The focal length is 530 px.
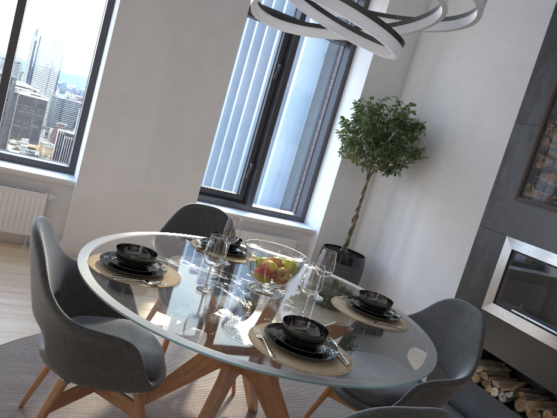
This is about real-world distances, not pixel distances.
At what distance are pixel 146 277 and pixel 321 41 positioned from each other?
154 inches

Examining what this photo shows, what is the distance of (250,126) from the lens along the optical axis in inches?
203

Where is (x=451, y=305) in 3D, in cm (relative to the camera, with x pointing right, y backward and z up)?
(87, -265, -48)

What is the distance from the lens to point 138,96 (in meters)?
4.21

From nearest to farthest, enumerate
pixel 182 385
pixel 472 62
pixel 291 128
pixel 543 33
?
pixel 182 385 < pixel 543 33 < pixel 472 62 < pixel 291 128

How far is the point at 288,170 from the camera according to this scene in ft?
17.9

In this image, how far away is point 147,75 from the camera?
4.19m

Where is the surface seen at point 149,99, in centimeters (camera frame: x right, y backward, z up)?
(-104, -425, 89)

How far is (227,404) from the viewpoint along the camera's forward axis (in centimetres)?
276

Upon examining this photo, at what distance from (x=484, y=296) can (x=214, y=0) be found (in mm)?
3048

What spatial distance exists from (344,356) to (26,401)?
55.8 inches

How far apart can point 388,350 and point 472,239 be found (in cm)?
241

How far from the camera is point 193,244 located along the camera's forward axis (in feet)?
8.73

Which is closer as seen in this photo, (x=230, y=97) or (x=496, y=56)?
(x=496, y=56)

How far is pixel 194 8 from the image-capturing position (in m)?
4.21

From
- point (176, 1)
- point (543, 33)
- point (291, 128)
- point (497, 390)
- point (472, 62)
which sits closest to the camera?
point (497, 390)

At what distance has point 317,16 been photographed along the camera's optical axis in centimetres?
228

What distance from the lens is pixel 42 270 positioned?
5.71ft

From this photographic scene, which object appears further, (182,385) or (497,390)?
(497,390)

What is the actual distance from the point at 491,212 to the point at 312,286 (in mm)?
2100

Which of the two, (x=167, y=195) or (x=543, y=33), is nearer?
(x=543, y=33)

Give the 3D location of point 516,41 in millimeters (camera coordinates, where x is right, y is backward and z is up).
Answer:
(1842, -4079, 1299)

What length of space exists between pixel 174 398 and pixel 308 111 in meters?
3.43
